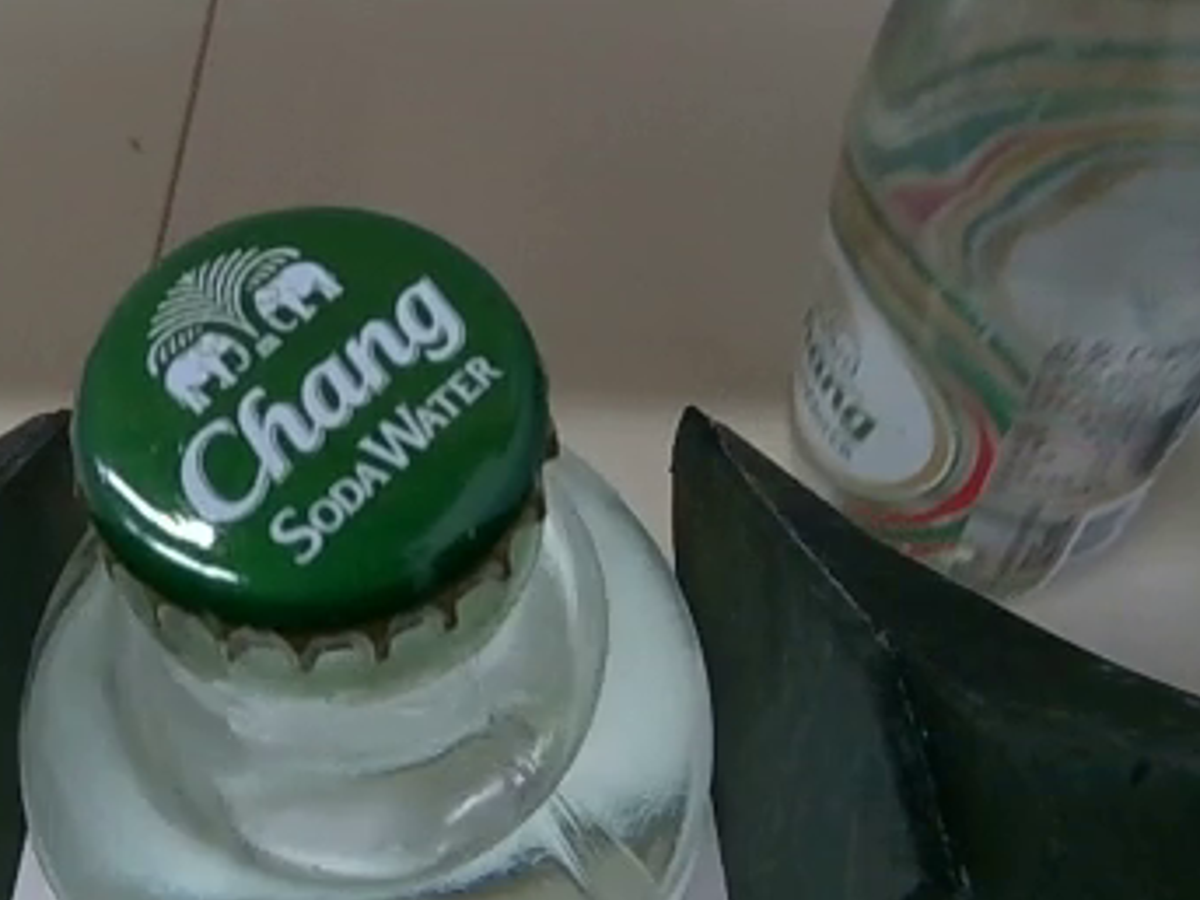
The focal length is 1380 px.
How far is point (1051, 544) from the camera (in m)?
0.241
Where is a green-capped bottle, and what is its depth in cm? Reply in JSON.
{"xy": [330, 414], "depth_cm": 9.6}
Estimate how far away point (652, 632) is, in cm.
12.8
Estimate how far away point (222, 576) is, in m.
0.092
